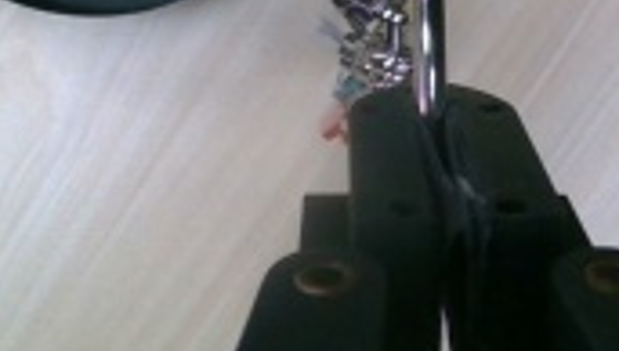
Relative to the camera, the surface at 486,27 sits at a depth of 29.8 centimeters.
The image puts the surface at 150,276 at a depth of 31.8 centimeters.
The surface at 244,182 has a depth from the camera of 31.0 centimeters.
Going straight from the surface at 150,276 to the surface at 85,70 covers 8.5 centimeters.
The z-distance from the camera to the surface at 103,200 is 31.0 centimeters.
The estimated depth of the surface at 85,70 from the camera is 29.7 centimeters.
The surface at 244,182 lies at a distance from the surface at 103,200 of about 5.4 centimeters.
